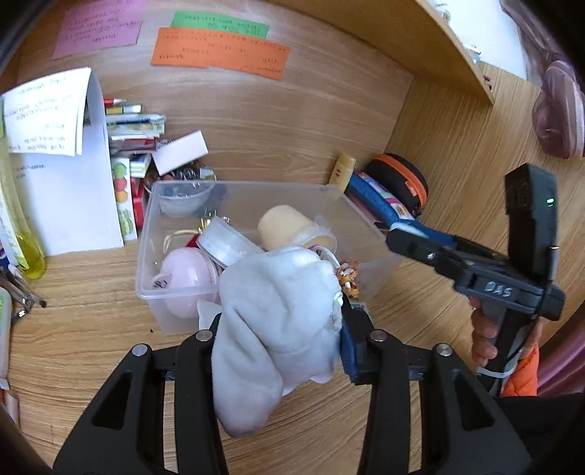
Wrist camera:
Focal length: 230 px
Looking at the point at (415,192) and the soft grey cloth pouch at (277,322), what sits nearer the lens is the soft grey cloth pouch at (277,322).
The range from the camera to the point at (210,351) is 72 millimeters.
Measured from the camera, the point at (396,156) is 438 millimeters away.
